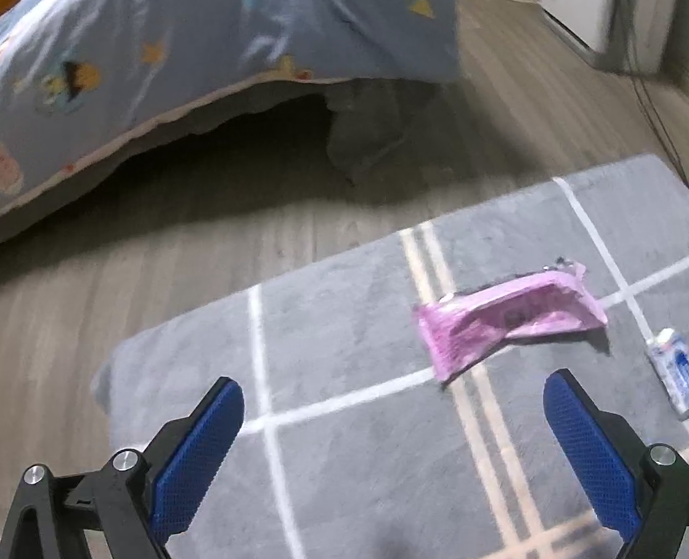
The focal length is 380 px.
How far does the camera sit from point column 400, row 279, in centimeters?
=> 25.3 cm
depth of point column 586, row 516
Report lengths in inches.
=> 5.8 in
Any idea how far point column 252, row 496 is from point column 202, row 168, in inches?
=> 28.8 in
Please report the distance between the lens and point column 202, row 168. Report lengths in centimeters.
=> 77.6 cm
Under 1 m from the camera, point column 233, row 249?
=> Yep
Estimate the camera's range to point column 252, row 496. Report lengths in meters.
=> 0.201 m
